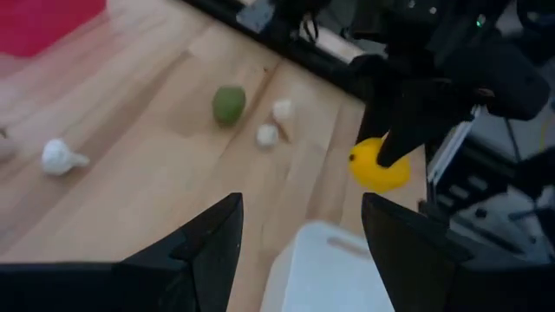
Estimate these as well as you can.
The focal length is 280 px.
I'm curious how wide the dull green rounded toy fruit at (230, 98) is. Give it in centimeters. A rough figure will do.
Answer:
About 4 centimeters
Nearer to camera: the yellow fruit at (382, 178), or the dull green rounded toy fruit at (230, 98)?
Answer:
The yellow fruit
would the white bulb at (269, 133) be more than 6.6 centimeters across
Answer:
No
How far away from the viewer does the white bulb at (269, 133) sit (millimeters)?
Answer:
About 392 millimeters
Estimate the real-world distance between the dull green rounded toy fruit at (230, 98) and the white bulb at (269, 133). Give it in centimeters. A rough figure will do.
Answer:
About 7 centimeters
